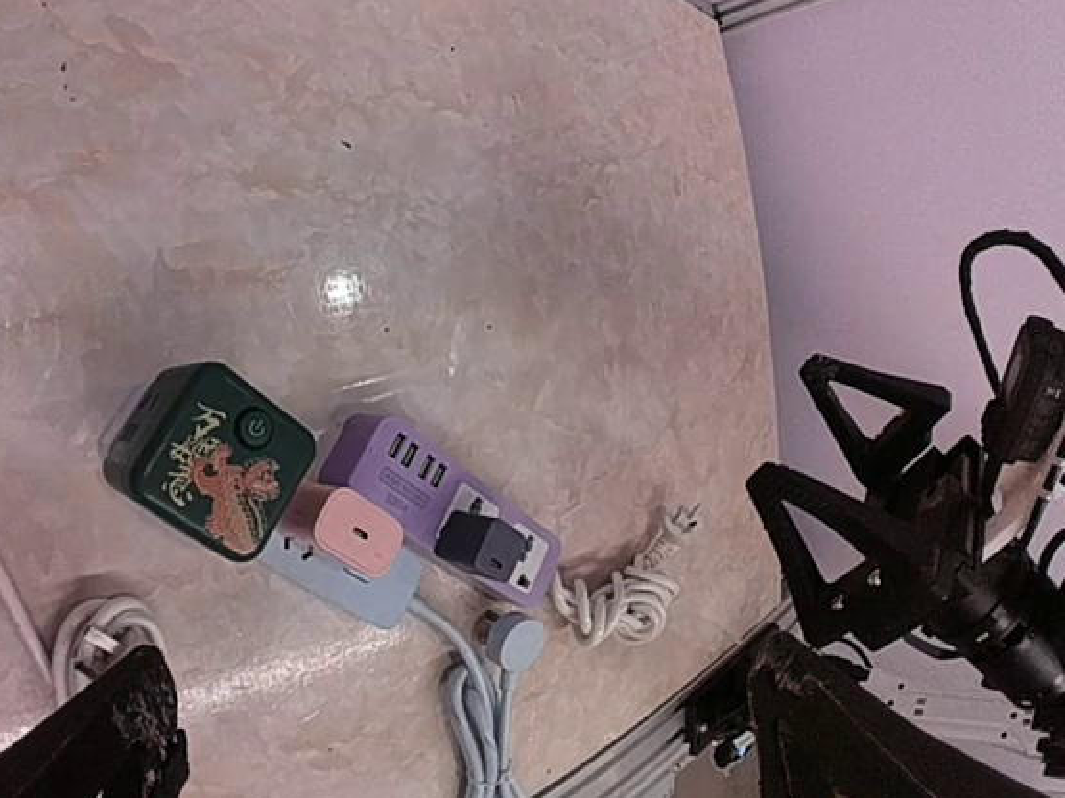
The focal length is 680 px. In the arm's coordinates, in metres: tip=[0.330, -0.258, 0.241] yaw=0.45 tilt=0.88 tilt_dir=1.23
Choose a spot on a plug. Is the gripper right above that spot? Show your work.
Plug: pixel (482, 545)
Going straight down, the gripper lands at: (116, 518)
Offset right in the picture ≈ 0.163 m
Offset up in the picture ≈ -0.020 m
Picture right, in the arm's axes = (cos(yaw), sin(yaw)) = (cos(0.45), sin(0.45)) = (0.900, 0.435)
Picture up, in the arm's axes = (-sin(yaw), cos(yaw)) = (-0.435, 0.900)
Move = offset right · picture right + offset up · picture up = 0.163 · (0.900, 0.435) + (-0.020) · (-0.435, 0.900) = (0.155, 0.053) m
Goal = tip + move = (0.330, -0.258) + (0.155, 0.053) = (0.485, -0.205) m
Length of the move = √(0.155² + 0.053²) = 0.164 m
Lined up (within 0.02 m)? 0.164 ≥ 0.02, so no
